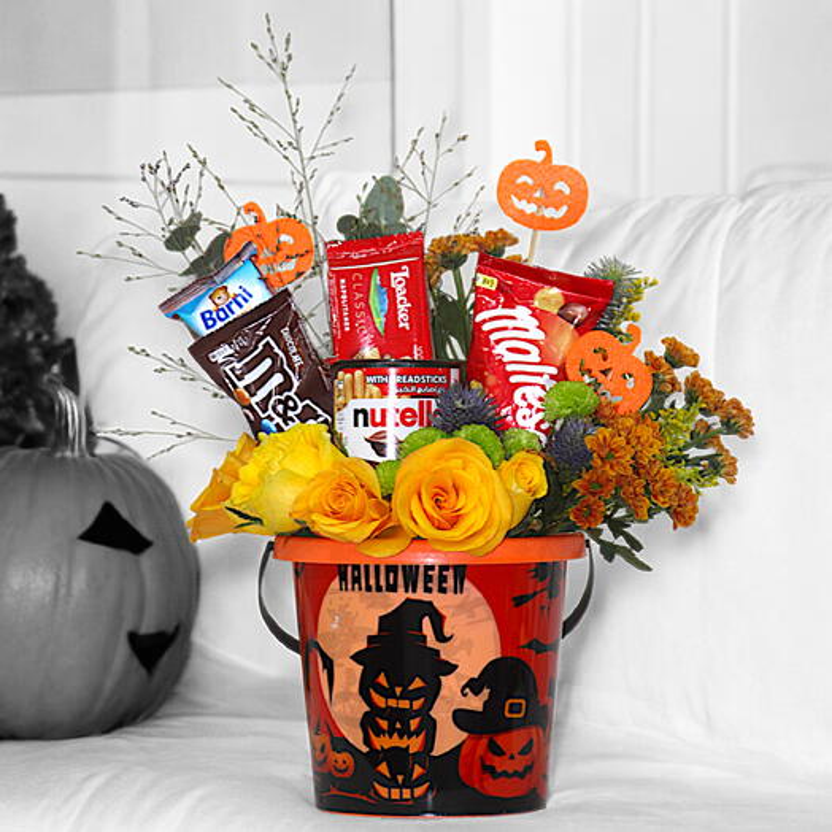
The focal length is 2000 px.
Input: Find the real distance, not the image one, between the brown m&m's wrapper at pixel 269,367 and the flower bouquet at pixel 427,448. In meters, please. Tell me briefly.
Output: Around 0.16 metres, point to point.
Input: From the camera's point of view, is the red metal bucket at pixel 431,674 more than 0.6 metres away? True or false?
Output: true
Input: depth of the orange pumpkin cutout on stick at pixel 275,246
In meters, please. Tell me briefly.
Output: That's 1.39 metres.
